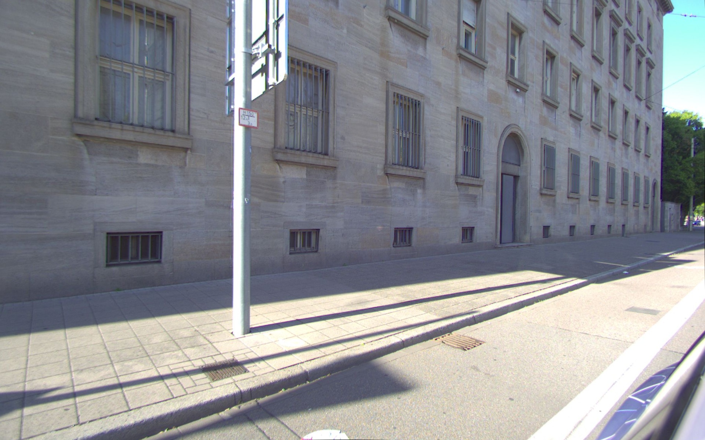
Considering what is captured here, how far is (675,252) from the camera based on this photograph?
15458 mm

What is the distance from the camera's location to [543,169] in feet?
53.6

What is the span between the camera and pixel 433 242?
11.2m

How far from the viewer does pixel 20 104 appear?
507 cm

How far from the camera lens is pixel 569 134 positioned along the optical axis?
18.3 meters

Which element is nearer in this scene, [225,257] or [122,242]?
[122,242]

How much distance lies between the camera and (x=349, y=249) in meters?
8.99

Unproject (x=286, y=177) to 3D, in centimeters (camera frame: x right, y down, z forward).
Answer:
(-133, -79, 785)

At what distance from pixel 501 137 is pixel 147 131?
12121mm

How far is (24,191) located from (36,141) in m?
0.70

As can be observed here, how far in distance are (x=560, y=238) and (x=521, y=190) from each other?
13.5ft

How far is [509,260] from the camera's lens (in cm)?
1060

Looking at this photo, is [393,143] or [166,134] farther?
[393,143]

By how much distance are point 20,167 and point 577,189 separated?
843 inches

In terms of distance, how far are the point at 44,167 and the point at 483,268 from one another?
8.93 m

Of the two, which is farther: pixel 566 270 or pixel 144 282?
pixel 566 270

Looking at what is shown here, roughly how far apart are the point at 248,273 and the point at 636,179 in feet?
101

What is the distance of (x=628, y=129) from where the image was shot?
26.0 metres

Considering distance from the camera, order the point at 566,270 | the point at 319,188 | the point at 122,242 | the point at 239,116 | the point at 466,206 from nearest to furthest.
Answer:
the point at 239,116, the point at 122,242, the point at 319,188, the point at 566,270, the point at 466,206

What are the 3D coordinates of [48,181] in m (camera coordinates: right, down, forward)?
(-4.33, -0.48, 5.28)

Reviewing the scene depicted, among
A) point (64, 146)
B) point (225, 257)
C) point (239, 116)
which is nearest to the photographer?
point (239, 116)

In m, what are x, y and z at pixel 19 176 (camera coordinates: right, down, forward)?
(-4.58, -0.53, 5.08)

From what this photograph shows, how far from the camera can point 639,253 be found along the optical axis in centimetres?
1404
